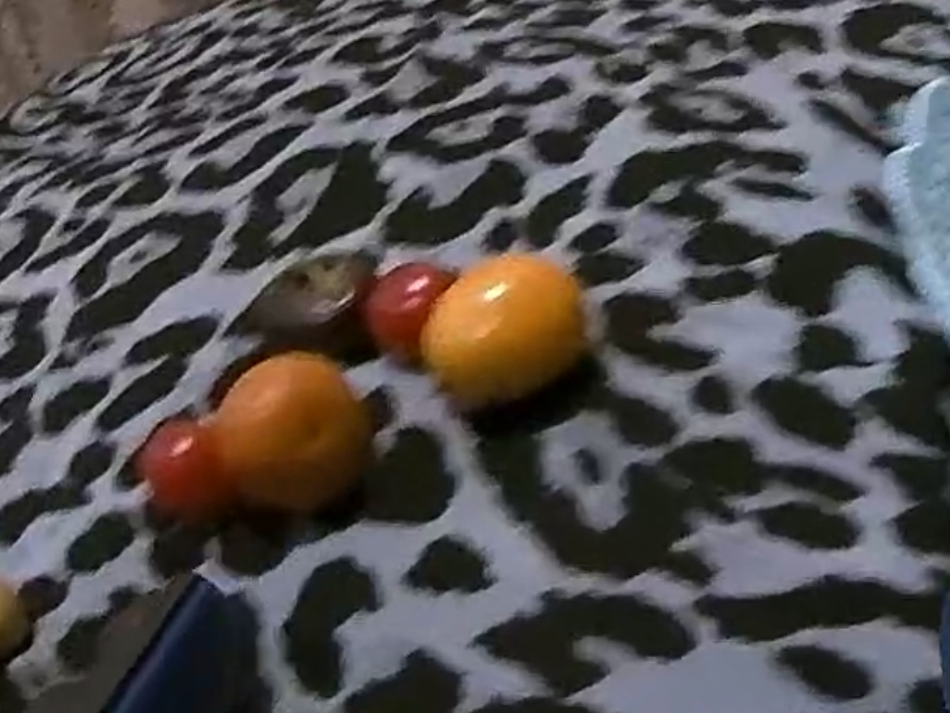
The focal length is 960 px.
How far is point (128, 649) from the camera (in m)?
0.091
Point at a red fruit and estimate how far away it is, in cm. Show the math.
Pixel: (402, 297)
Opposite edges: (381, 349), (421, 261)
Size in the image = sqrt((421 - 381)**2 + (349 - 261)**2) = 97 px
True size ~ 2.8 cm
Distance = focal length * true size / size in the image = 960 * 2.8 / 97 = 27.7 cm
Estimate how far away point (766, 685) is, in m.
0.174
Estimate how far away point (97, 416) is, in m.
0.287
